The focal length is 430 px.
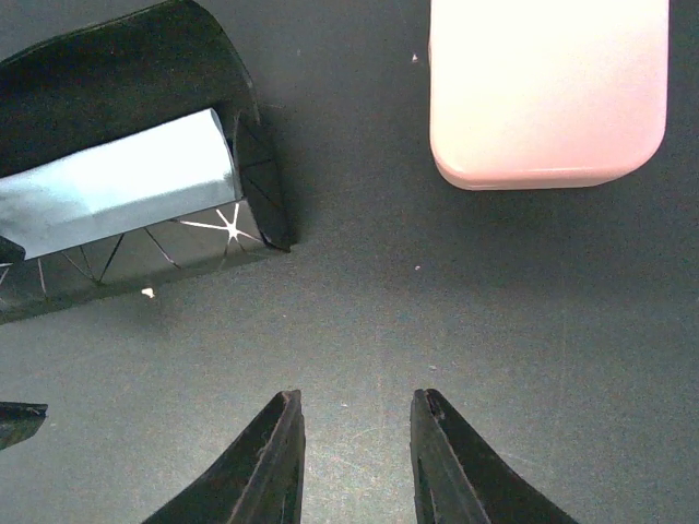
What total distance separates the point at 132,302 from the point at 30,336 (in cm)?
6.3

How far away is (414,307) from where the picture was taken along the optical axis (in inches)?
6.67

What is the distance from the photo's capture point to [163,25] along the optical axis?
14.6 cm

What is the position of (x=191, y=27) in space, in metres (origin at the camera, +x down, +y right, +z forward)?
(-0.083, -0.054, 0.148)

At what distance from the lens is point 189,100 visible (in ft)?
0.576

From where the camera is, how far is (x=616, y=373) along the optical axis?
0.154m

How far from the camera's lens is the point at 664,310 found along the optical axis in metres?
0.150

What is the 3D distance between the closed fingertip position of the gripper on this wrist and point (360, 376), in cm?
8.0

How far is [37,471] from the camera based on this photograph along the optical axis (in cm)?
21.1

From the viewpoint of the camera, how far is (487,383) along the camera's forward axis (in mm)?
164

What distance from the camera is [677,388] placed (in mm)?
150

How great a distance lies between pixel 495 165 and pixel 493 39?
39 mm

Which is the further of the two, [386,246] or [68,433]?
[68,433]

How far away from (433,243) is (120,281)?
124 millimetres

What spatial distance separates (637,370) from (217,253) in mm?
158

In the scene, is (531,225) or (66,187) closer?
(531,225)

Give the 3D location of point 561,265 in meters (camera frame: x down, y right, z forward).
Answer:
(0.001, 0.080, 0.158)

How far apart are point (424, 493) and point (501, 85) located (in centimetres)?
11.7

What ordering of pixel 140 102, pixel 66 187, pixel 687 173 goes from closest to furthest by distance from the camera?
pixel 687 173, pixel 140 102, pixel 66 187

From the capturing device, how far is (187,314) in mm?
192

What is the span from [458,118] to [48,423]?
0.234m

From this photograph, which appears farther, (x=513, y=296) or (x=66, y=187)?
(x=66, y=187)

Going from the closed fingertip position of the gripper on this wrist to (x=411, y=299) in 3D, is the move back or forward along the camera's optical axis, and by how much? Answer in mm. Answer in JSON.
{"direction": "forward", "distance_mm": 74}

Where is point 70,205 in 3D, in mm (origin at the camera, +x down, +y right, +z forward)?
(-27, -128, 198)

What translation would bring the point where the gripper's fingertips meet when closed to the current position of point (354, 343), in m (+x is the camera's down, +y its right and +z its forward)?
(-0.001, 0.001, 0.080)

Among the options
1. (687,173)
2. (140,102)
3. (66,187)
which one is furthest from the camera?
(66,187)

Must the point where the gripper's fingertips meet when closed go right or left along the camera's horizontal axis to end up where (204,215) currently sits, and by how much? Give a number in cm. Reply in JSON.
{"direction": "left", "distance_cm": 5.2}
